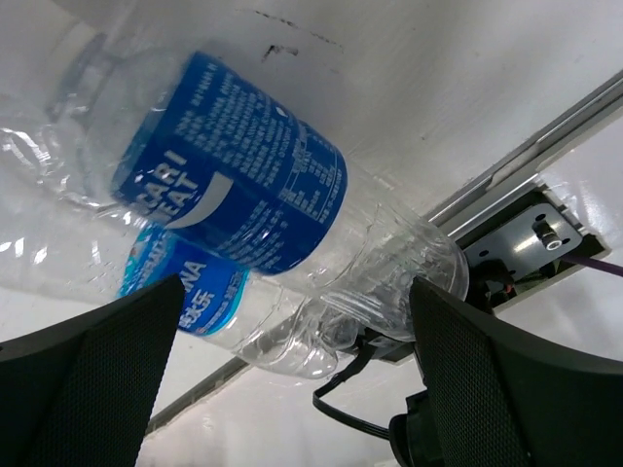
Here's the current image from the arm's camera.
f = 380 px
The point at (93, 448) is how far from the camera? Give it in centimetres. 8.9 centimetres
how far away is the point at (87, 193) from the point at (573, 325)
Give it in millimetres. 426 millimetres
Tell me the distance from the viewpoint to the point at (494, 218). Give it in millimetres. 241 millimetres
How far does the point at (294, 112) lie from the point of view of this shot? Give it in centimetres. 16.7 centimetres
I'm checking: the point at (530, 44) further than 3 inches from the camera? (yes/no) yes
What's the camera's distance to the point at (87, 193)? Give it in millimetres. 186 millimetres
